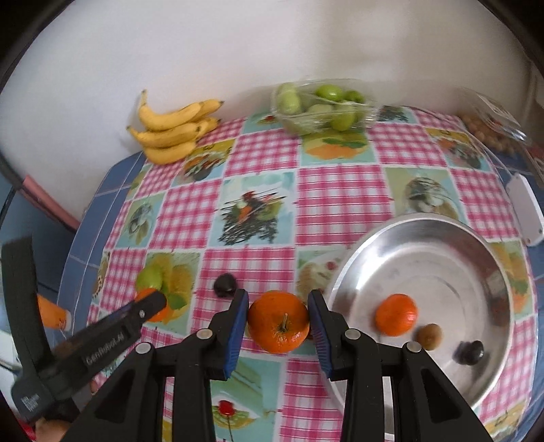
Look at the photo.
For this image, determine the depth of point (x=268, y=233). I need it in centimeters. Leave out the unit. 25.7
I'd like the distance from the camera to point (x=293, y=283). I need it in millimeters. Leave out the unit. 221
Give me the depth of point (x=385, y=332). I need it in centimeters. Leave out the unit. 15.7
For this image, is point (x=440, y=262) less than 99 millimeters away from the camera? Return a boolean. False
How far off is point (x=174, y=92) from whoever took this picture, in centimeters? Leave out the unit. 34.8
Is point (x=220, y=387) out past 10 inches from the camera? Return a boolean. False
